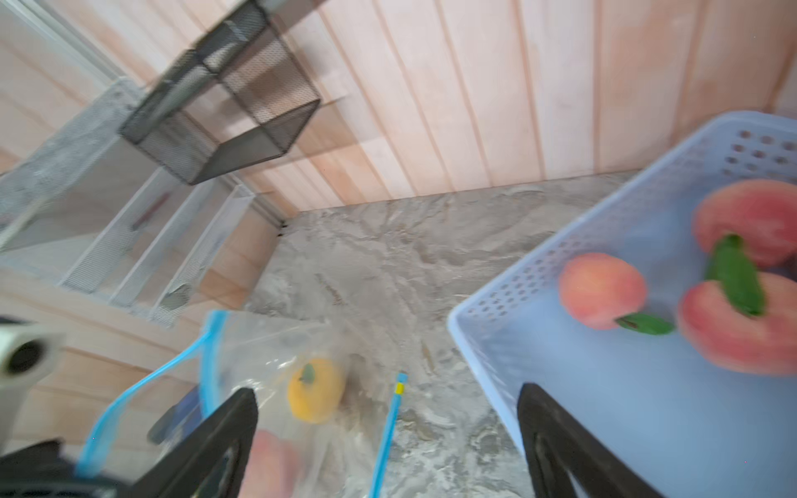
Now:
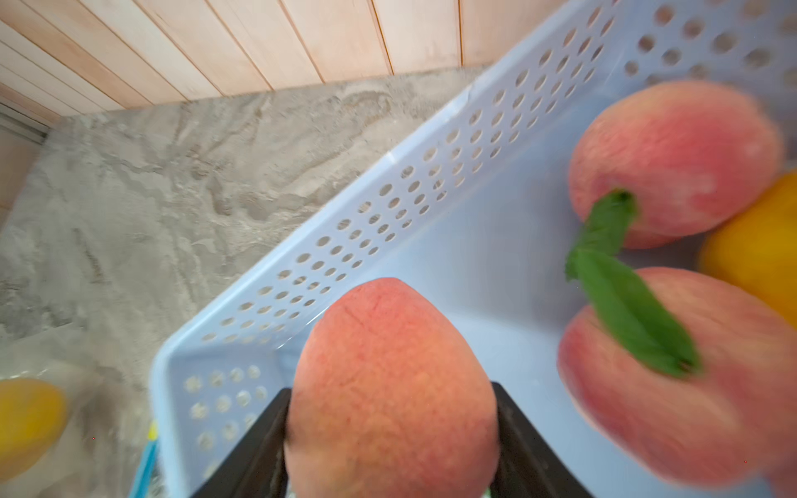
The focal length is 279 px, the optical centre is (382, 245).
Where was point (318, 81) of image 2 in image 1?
[488, 186]
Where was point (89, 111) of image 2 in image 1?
[320, 208]
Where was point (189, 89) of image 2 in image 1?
[396, 193]
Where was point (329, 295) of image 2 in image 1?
[525, 304]
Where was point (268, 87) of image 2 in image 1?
[451, 190]
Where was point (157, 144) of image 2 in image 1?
[373, 224]
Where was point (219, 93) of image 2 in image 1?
[415, 195]
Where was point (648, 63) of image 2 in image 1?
[736, 169]
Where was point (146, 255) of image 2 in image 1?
[373, 288]
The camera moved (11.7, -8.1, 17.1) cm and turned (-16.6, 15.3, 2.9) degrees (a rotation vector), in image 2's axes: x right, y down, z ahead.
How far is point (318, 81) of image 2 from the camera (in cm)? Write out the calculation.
Same point in image 1: (488, 186)
Lens distortion: small, but non-square pixels can throw off triangulation
Depth by eye ≈ 29.7 cm
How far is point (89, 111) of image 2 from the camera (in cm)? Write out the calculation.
Same point in image 1: (320, 208)
Lens distortion: small, but non-square pixels can throw off triangulation
Depth by eye ≈ 44.6 cm
